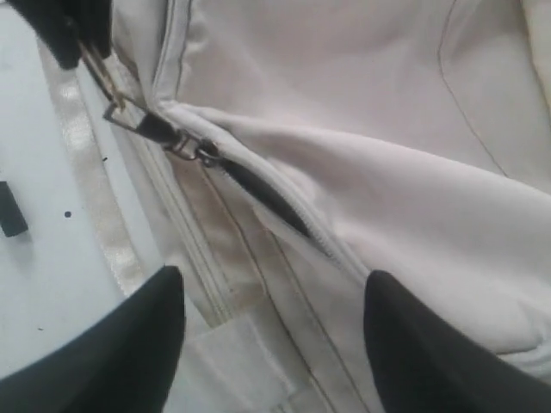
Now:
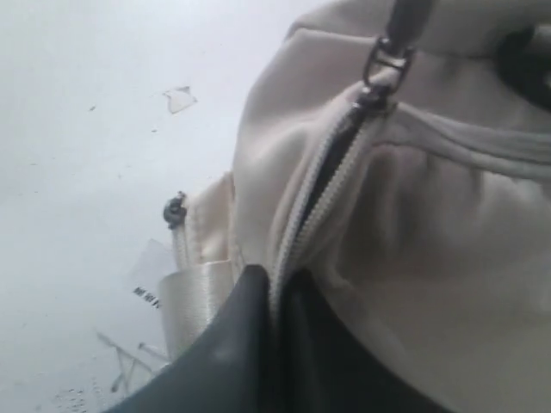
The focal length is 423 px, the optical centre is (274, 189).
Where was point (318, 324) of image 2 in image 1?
on the gripper
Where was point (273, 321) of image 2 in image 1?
on the gripper
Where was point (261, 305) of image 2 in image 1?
on the gripper
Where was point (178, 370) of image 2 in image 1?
on the gripper
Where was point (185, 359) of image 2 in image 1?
on the gripper
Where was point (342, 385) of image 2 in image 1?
on the gripper
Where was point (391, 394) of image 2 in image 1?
on the gripper
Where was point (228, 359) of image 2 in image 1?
on the gripper
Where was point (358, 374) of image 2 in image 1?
on the gripper
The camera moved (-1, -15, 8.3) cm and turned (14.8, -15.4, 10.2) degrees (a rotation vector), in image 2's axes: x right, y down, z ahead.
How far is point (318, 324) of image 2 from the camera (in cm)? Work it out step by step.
Match in image 1: it moves with the camera, so can't triangulate
Depth by eye ≈ 8.6 cm
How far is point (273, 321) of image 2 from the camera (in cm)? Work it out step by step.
Match in image 1: it moves with the camera, so can't triangulate
Depth by eye ≈ 9.6 cm
